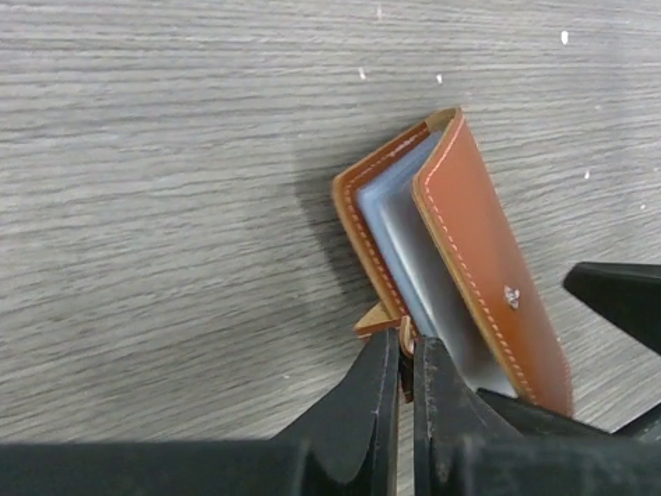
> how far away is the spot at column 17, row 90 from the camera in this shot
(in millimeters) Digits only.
155
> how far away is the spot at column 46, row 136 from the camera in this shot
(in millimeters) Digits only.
158
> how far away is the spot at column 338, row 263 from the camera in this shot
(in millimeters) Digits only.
200
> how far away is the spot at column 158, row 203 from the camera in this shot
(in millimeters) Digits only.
171
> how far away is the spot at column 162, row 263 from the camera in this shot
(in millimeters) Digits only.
172
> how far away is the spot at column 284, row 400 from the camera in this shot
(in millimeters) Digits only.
189
